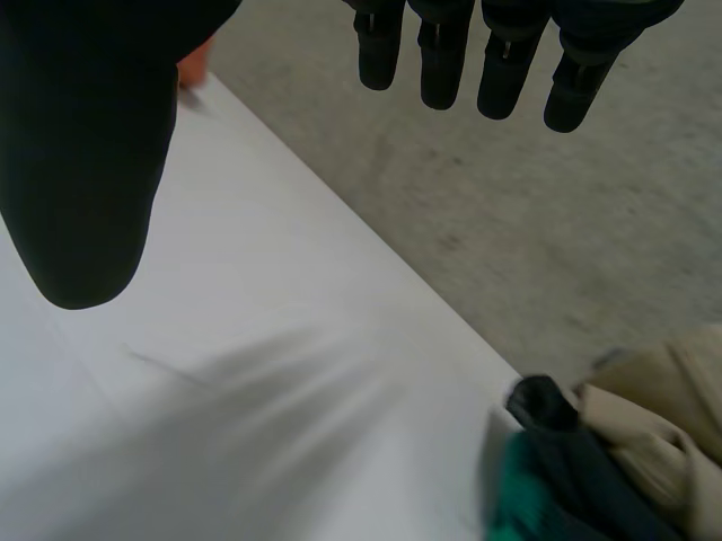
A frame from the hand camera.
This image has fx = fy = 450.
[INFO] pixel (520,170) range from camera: 62.5 cm
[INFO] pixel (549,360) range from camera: 62.3 cm
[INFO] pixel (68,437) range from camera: 17.0 cm
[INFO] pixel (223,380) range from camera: 24.5 cm
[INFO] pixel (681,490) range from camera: 22.5 cm
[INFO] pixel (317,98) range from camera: 75.3 cm
